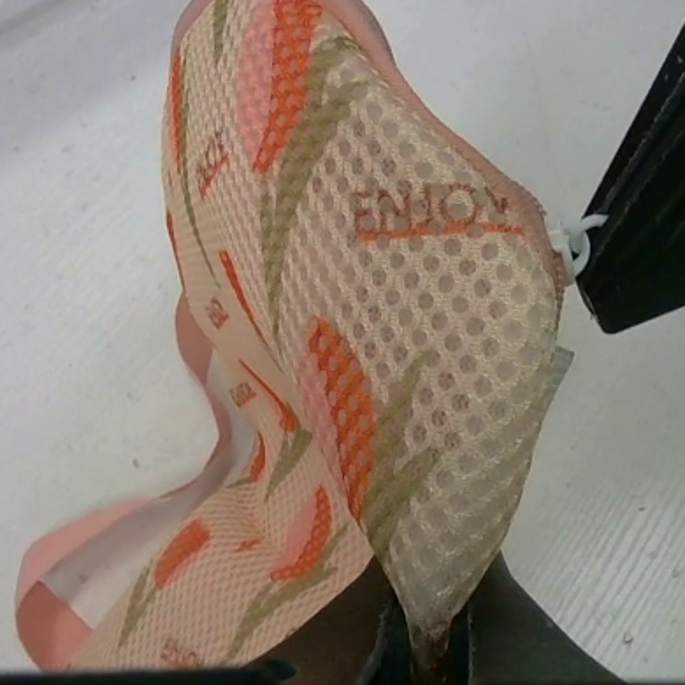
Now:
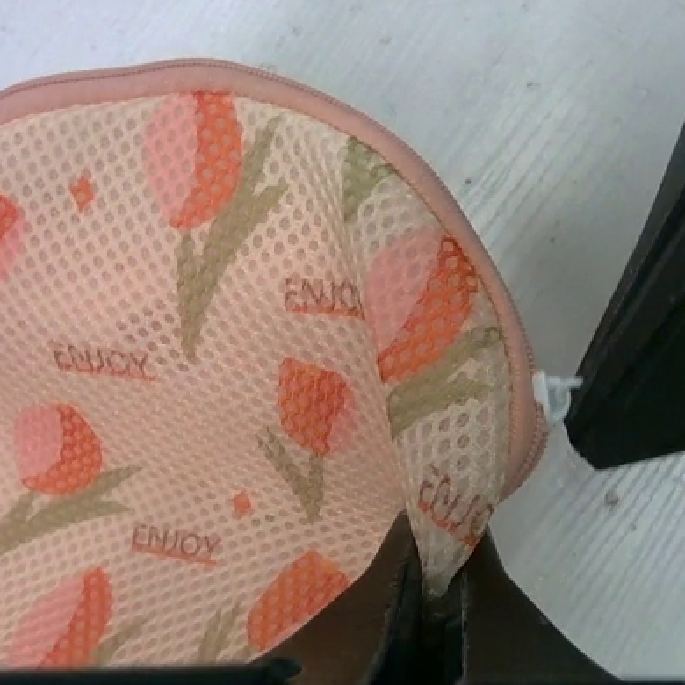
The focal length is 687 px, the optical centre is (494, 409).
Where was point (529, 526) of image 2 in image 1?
hidden
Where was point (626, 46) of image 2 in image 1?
hidden
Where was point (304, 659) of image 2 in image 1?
on the gripper
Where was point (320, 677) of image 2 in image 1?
on the gripper
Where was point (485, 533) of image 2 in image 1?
on the gripper
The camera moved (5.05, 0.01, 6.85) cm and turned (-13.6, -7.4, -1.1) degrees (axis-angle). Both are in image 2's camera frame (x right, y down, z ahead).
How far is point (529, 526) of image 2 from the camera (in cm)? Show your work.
Match in image 1: hidden, so can't triangulate
Estimated depth ≈ 19.6 cm
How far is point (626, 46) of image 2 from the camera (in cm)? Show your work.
Match in image 1: hidden, so can't triangulate
Estimated depth ≈ 20.0 cm
